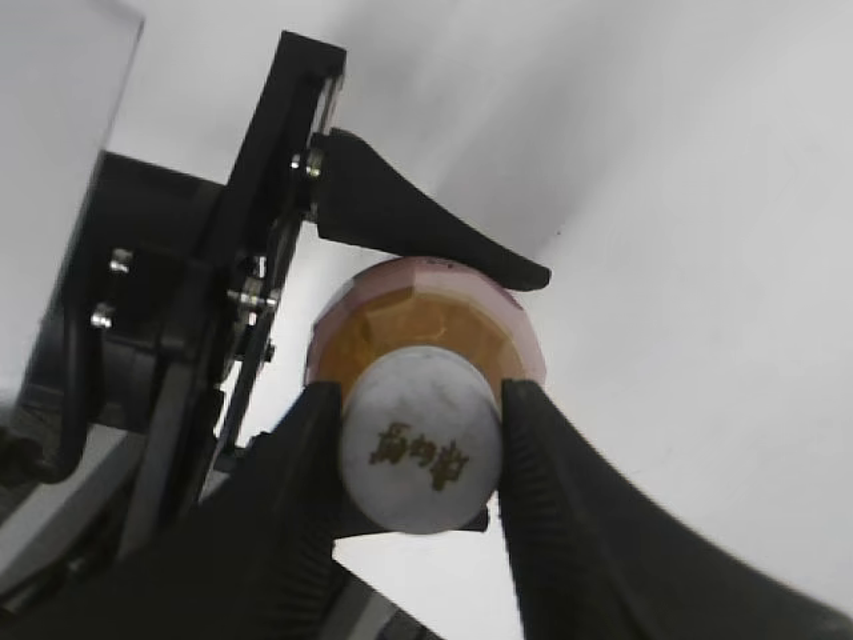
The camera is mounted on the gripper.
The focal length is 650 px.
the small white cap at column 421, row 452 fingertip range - 0.013 meters
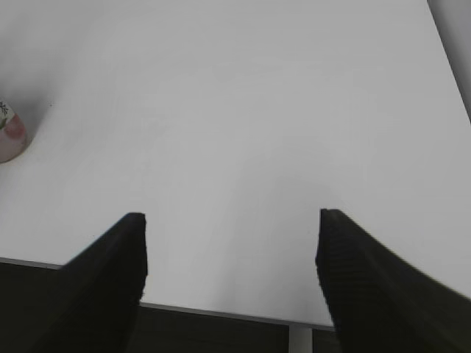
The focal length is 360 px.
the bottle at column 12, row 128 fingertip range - 0.361 meters
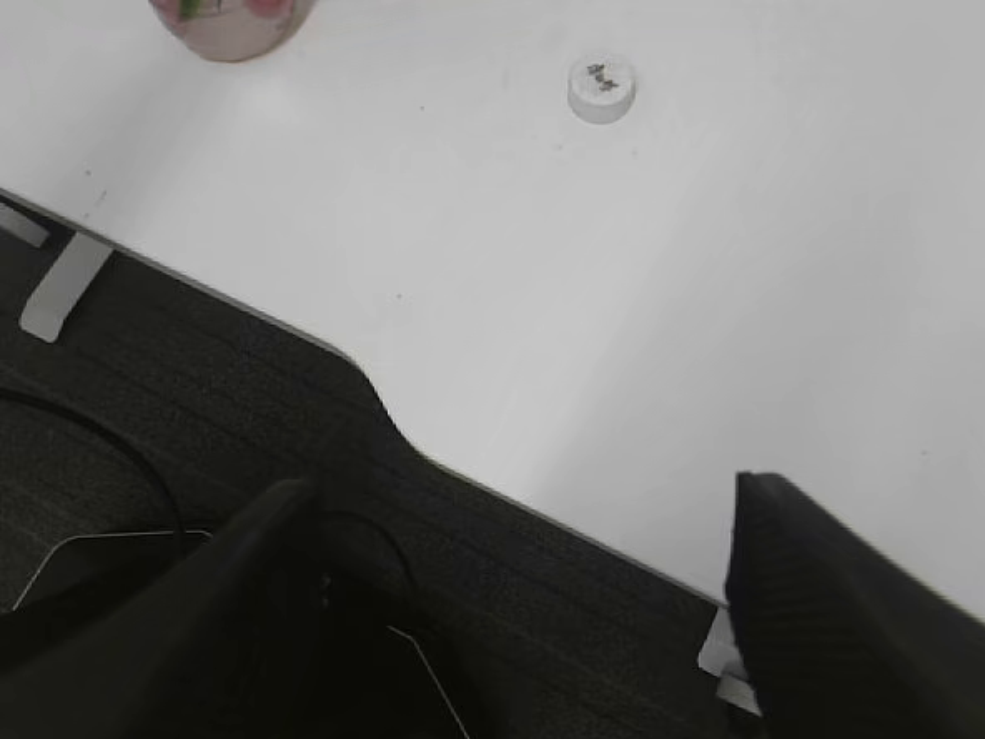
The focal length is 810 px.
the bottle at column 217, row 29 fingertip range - 0.323 meters
